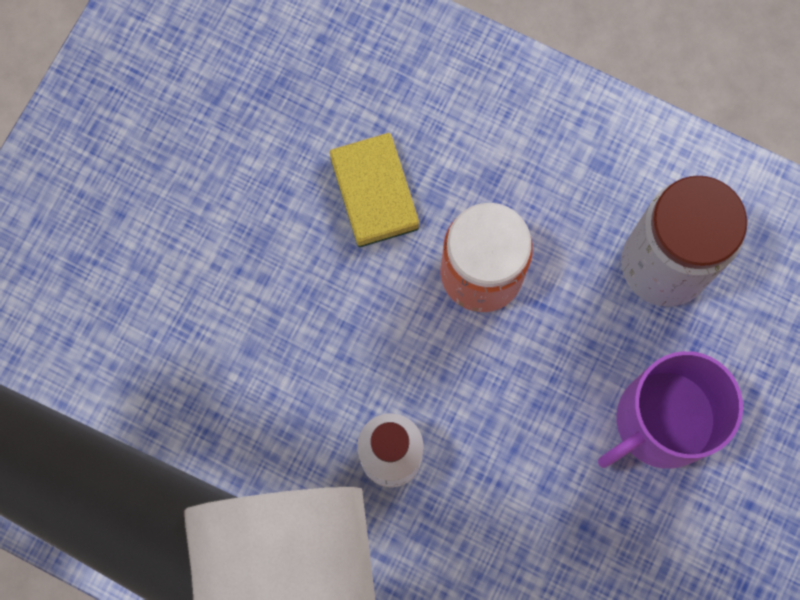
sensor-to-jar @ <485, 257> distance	107.5 centimetres.
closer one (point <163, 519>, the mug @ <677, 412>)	Point <163, 519>.
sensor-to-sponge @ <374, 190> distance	117.3 centimetres.
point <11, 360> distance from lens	116.7 centimetres.
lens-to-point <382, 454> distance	102.6 centimetres.
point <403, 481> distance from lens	110.6 centimetres.
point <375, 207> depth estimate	116.9 centimetres.
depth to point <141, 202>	119.6 centimetres.
